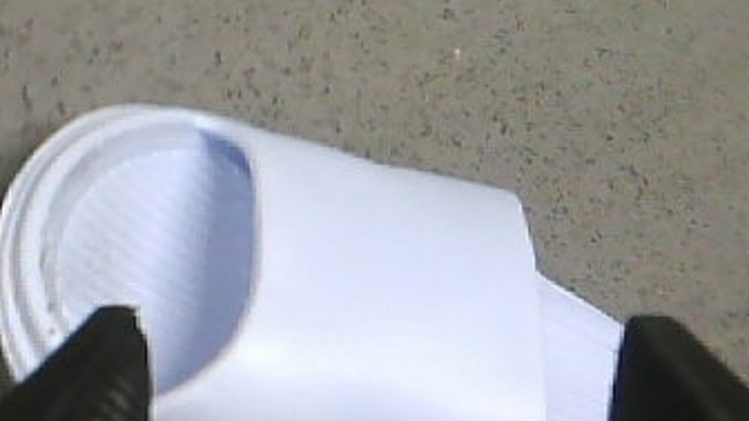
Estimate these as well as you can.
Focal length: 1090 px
Question: Quick check: fingertips to the slipper at (x=377, y=388), along the approach axis, how far?
Answer: I'd say 10.4 centimeters.

Question: Gripper frame: the slipper at (x=377, y=388)'s up/down offset from the tool axis?
Answer: It's 7.6 centimeters down.

